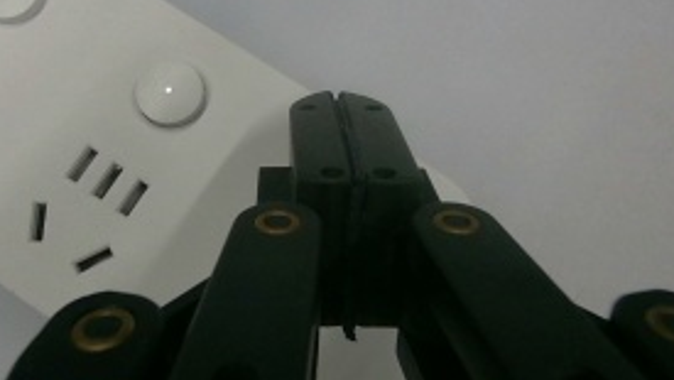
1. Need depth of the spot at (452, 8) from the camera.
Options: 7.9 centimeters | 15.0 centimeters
15.0 centimeters
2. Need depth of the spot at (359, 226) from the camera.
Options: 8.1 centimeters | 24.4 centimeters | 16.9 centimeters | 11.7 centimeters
8.1 centimeters
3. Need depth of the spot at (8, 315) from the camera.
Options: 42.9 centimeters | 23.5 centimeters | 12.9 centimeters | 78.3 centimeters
12.9 centimeters
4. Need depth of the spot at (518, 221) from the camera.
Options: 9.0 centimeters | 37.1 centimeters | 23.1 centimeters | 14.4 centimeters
14.4 centimeters
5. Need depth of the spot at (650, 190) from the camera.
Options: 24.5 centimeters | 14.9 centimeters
14.9 centimeters
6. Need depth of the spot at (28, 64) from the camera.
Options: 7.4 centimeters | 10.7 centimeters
10.7 centimeters
